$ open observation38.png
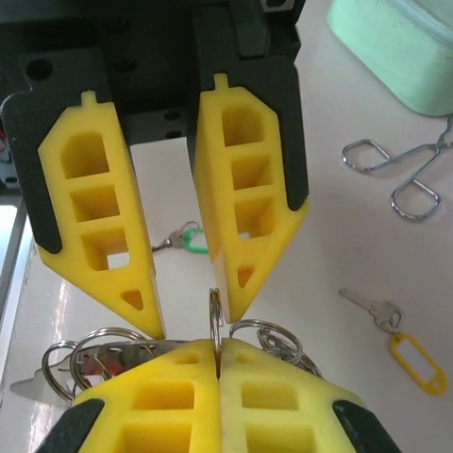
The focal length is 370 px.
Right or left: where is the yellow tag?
Right.
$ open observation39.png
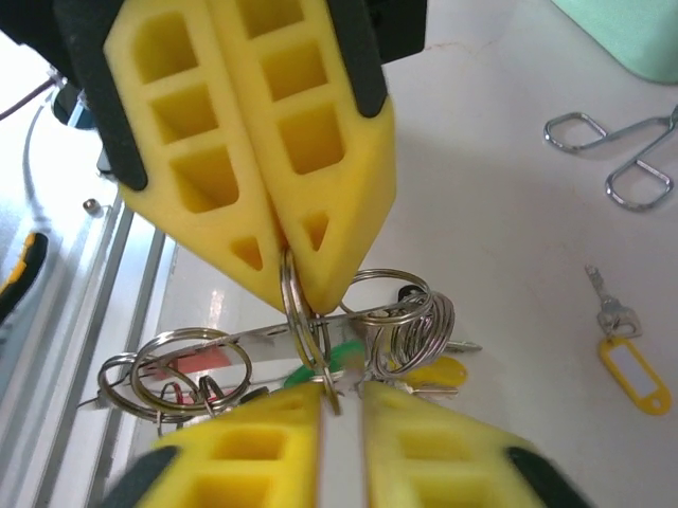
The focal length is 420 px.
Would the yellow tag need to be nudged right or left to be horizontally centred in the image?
Left.
